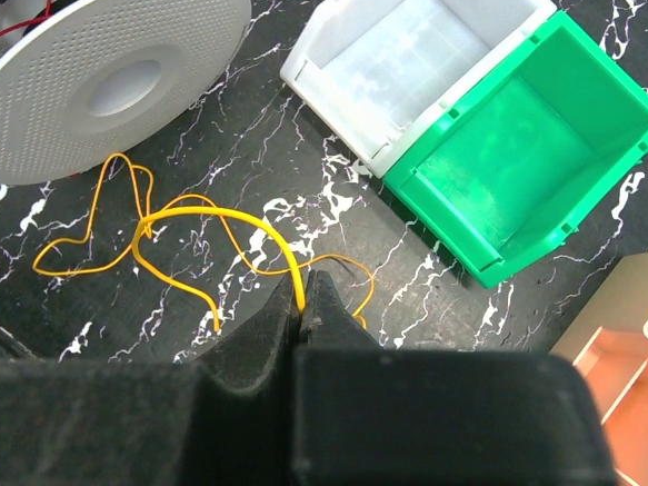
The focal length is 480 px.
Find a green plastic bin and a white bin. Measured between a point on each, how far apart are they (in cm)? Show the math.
Green plastic bin: at (515, 164), depth ~ 42.2 cm
White bin: at (407, 36), depth ~ 43.6 cm
Offset across the image ~ 15.0 cm
Depth offset = 43.6 - 42.2 = 1.4 cm
Straight-line distance = sqrt(offset across the image**2 + depth offset**2) = sqrt(15.0**2 + 1.4**2) = 15.1 cm
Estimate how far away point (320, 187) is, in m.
0.409
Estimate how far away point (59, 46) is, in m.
0.219
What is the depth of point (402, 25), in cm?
43.7
